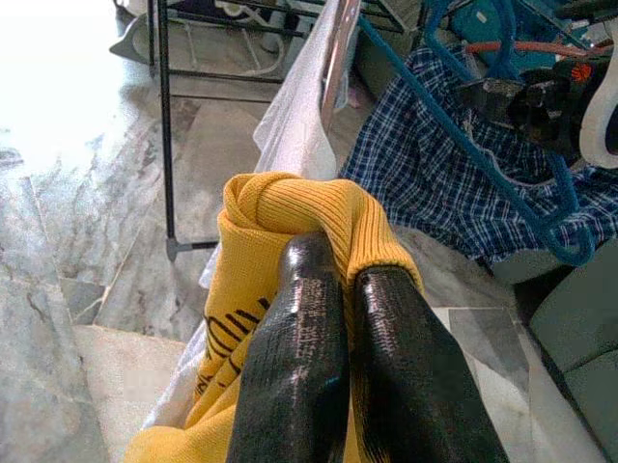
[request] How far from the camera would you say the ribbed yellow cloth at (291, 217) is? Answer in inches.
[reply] 3.9 in
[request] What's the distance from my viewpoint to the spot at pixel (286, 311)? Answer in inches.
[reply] 2.6 in
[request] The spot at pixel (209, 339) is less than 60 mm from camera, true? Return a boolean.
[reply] false
